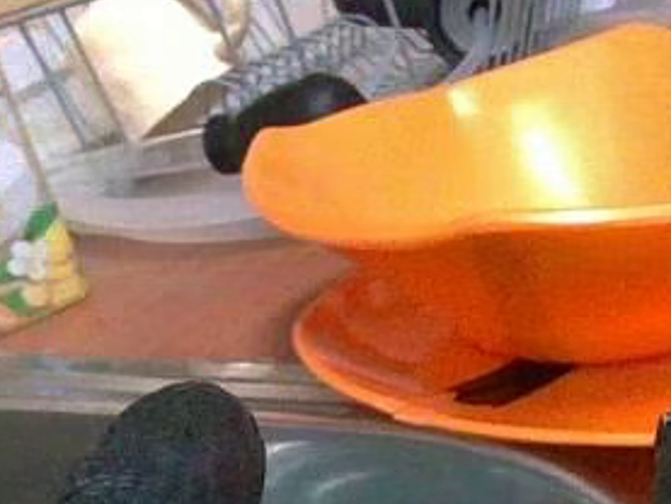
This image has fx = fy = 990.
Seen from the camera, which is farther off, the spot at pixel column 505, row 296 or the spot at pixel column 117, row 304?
The spot at pixel column 117, row 304
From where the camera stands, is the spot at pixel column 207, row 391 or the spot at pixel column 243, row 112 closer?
The spot at pixel column 207, row 391
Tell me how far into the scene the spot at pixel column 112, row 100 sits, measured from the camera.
22.3 inches
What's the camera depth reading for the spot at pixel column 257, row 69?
21.6 inches
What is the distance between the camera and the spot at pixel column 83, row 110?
23.0 inches
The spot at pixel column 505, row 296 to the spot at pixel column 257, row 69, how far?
13.9 inches
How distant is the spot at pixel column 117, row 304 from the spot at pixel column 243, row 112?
4.1 inches
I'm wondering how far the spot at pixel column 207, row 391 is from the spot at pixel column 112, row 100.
19.2 inches
